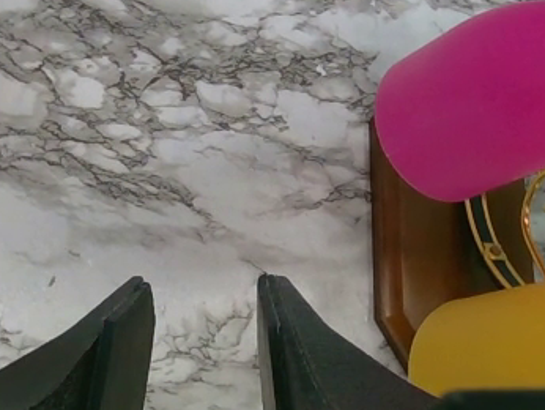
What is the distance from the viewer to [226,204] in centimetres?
39.2

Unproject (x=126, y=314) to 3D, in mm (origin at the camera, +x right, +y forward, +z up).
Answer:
(-27, 112, -20)

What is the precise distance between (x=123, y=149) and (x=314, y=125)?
0.14 m

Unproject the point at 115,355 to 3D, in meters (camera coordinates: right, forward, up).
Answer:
(-0.025, 0.096, -0.024)

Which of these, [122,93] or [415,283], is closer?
[122,93]

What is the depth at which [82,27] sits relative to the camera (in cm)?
38.3

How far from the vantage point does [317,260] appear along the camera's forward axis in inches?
16.14

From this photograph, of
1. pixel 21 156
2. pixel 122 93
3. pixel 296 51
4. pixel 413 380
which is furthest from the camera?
pixel 296 51

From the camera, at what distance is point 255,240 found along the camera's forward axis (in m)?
0.39

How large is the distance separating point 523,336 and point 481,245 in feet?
0.65

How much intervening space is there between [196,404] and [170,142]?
159 millimetres

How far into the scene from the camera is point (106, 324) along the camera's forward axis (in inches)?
4.20

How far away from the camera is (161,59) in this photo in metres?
0.40

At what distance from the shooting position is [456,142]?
0.29 m

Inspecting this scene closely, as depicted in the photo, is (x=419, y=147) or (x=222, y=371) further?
(x=222, y=371)

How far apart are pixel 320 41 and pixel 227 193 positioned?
14.6 cm

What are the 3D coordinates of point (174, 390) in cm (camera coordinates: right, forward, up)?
(-5.6, 34.7, -10.5)

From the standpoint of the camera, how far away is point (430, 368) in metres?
0.27

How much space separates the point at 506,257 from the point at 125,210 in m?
0.25

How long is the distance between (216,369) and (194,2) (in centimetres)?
24.5

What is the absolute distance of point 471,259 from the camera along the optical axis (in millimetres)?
443

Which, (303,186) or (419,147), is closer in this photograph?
(419,147)

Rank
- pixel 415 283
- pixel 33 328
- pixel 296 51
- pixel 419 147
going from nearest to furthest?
pixel 419 147, pixel 33 328, pixel 415 283, pixel 296 51
